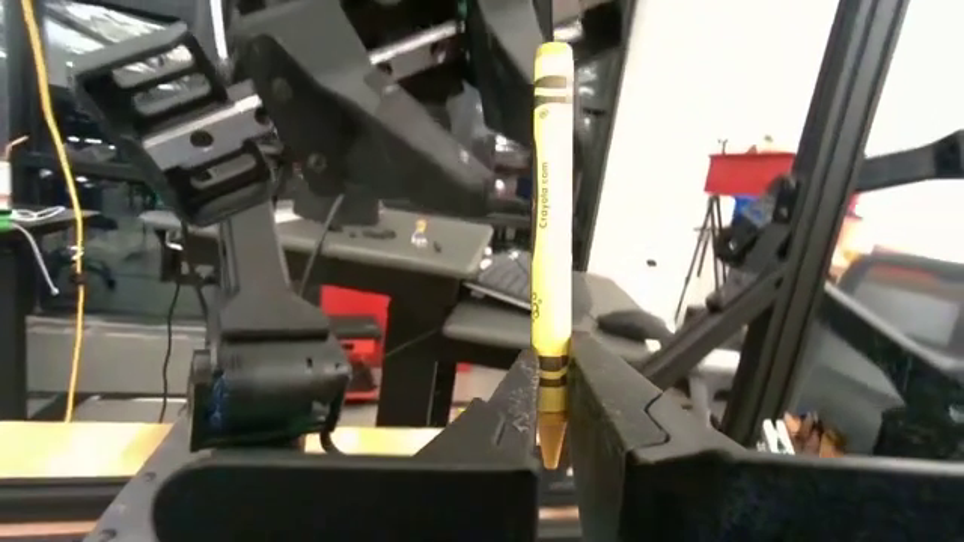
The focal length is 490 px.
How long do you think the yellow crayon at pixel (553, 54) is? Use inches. 3.2 inches
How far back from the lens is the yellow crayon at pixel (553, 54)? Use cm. 9.4 centimetres
